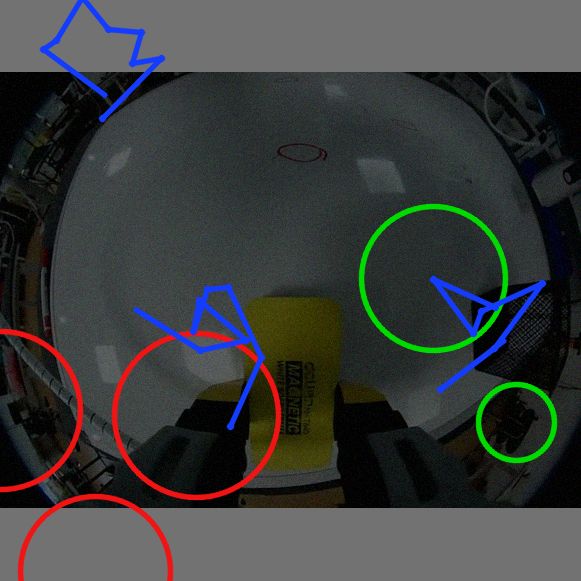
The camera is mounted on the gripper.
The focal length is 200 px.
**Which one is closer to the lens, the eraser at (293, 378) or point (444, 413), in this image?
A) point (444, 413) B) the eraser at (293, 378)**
B)

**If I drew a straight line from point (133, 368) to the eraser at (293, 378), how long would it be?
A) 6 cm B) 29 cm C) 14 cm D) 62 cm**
C)

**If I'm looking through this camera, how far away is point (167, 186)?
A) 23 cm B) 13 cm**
B)

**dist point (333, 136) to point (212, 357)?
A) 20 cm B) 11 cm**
A)

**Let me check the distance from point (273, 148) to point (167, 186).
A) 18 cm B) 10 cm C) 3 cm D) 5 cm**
B)

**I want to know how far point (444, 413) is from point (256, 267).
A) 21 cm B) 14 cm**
A)

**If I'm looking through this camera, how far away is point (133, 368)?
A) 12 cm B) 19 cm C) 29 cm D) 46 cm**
A)

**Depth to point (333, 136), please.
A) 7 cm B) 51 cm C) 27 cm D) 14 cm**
D)

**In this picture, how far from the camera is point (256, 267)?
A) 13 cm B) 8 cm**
A)

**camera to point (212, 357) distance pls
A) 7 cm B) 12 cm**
B)

